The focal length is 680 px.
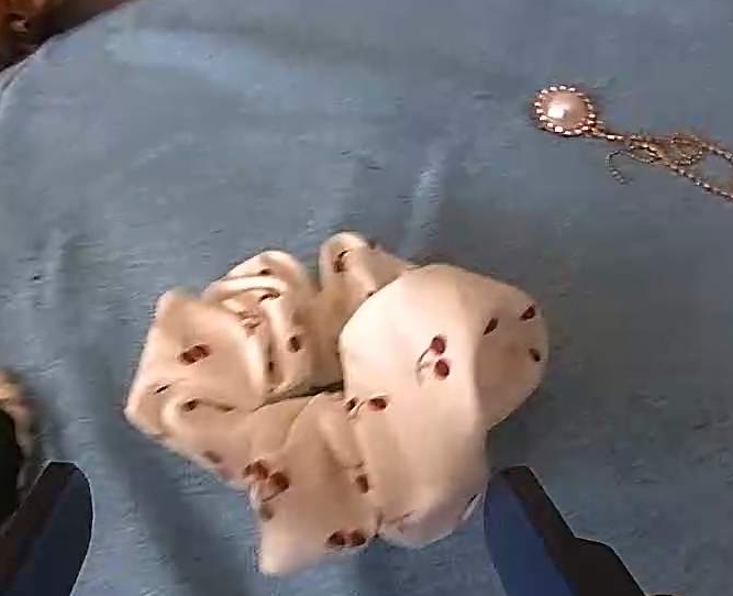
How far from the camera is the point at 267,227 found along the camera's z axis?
0.209 m

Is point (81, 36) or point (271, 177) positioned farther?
point (81, 36)

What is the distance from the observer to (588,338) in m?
0.163

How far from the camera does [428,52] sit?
0.245 metres

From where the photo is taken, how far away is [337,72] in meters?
0.249

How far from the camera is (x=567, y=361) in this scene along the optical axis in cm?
16.1

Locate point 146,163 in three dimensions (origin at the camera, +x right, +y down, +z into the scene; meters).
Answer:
(-0.083, -0.052, 0.243)

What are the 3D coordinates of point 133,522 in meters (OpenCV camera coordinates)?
(-0.058, 0.058, 0.158)

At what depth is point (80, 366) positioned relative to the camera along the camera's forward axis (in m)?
0.192

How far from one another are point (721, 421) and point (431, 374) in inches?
3.20

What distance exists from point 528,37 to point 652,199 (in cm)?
9.1

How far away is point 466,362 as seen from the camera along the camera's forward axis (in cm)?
10.9

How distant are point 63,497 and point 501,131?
17.2 centimetres

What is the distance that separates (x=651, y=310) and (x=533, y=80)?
0.100 metres

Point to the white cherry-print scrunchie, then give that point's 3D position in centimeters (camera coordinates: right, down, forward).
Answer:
[342,405], at (-0.4, 2.0, 12.6)

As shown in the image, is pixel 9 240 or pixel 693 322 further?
pixel 9 240

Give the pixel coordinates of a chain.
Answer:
[626,141]

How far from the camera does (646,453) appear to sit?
0.467 feet
